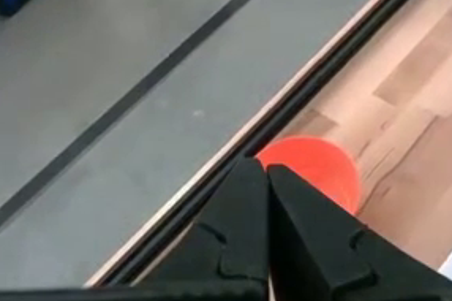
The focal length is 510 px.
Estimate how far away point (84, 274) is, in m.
1.534
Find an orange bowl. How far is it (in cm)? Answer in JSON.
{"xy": [308, 154], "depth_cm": 52.0}
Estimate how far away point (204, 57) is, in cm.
198.0
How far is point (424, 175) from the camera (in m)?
0.506
